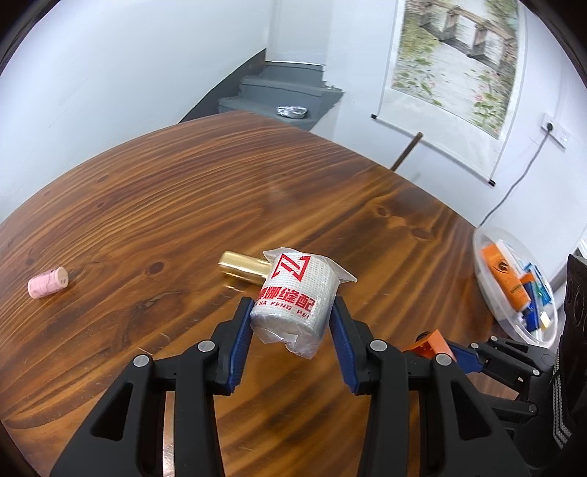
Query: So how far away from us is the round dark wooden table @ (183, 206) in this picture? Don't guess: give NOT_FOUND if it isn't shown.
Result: 10.7 inches
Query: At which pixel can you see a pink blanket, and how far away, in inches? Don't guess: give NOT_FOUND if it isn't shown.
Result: NOT_FOUND
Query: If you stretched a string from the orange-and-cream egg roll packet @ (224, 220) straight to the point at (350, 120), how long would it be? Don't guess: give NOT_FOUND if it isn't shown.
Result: NOT_FOUND
